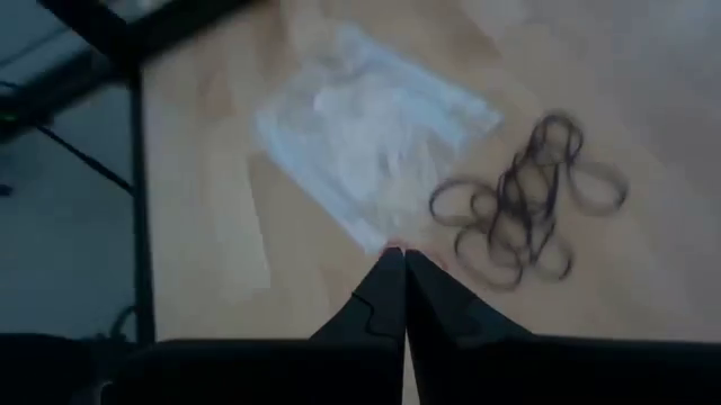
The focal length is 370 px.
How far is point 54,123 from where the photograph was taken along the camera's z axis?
497 mm

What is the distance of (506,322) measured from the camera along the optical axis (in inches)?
2.52

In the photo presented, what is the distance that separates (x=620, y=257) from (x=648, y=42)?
0.18m

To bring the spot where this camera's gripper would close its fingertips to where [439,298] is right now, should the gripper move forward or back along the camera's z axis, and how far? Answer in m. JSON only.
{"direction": "back", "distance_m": 0.037}

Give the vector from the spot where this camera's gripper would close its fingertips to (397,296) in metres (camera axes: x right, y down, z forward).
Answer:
(-0.004, 0.000, -0.035)

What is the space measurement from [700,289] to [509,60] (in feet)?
0.71

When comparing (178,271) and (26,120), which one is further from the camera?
(26,120)

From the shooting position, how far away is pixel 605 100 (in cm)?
27.7

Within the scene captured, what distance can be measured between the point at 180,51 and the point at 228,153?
198 mm

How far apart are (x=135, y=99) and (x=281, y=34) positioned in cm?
20.4

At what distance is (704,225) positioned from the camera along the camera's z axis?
22.8 cm

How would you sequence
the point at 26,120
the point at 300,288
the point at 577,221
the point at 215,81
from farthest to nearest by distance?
the point at 26,120 > the point at 215,81 > the point at 300,288 > the point at 577,221

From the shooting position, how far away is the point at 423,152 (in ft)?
1.00

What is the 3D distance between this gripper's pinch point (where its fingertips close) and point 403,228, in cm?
17.7

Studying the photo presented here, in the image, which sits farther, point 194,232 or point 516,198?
point 194,232

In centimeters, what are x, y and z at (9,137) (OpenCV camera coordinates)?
(-50.8, -9.6, 51.9)

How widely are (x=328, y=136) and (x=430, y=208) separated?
4.79 inches

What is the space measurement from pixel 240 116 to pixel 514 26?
281 mm

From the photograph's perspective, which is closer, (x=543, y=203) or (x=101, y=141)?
(x=543, y=203)

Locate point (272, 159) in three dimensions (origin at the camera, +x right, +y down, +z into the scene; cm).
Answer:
(-8.8, -4.3, 35.0)

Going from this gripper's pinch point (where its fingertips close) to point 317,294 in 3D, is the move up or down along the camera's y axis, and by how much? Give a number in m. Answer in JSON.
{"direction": "down", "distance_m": 0.051}

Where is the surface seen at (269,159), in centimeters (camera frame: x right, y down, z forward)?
(-9.0, -4.4, 35.1)

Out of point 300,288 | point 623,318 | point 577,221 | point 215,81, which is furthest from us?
point 215,81

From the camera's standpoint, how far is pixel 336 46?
38.3cm

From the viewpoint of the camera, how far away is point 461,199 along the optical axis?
280mm

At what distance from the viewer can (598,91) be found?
282 millimetres

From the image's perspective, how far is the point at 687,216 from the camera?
0.23 metres
